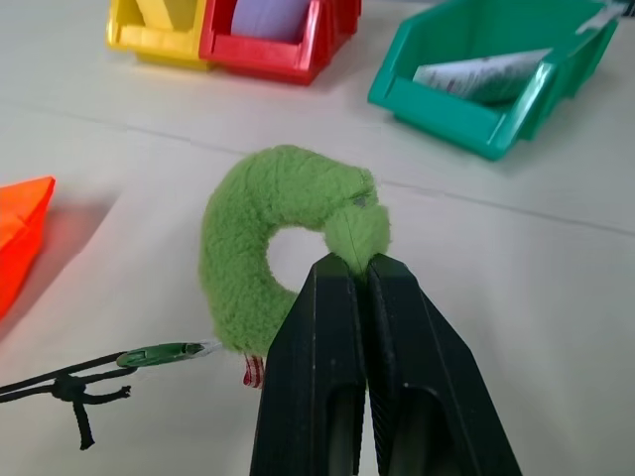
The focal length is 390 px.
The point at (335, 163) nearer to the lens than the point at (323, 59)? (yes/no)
yes
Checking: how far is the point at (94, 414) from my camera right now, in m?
0.183
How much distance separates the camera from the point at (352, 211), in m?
0.096
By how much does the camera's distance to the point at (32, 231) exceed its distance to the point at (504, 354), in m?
0.053
